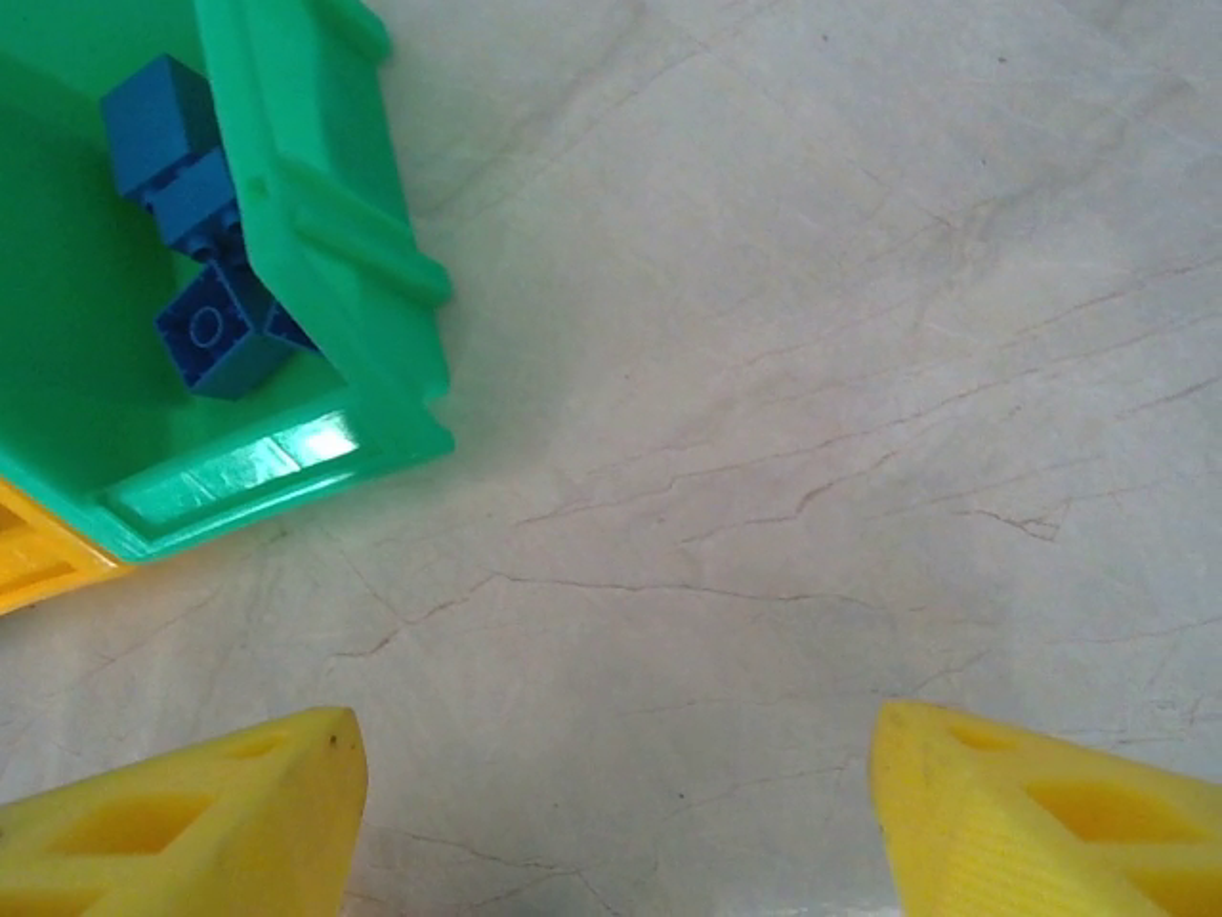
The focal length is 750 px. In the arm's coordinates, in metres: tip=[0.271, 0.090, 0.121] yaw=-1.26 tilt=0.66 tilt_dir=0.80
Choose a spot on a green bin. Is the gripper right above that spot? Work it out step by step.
Green bin: pixel (316, 213)
Going straight down, the gripper lands at: (760, 638)
Gap right in the image ≈ -0.086 m
Gap up in the image ≈ 0.101 m
Image right, in the arm's axes = (cos(yaw), sin(yaw)) = (cos(-1.26), sin(-1.26)) = (0.306, -0.952)
Image up, in the arm's axes = (-sin(yaw), cos(yaw)) = (0.952, 0.306)
Move = gap right × image right + gap up × image up = -0.086 × (0.306, -0.952) + 0.101 × (0.952, 0.306) = (0.070, 0.113) m
Target = tip + move = (0.271, 0.090) + (0.070, 0.113) = (0.341, 0.203) m
Length of the move = √(0.070² + 0.113²) = 0.133 m
Lined up (within 0.02 m)? 0.133 ≥ 0.02, so no
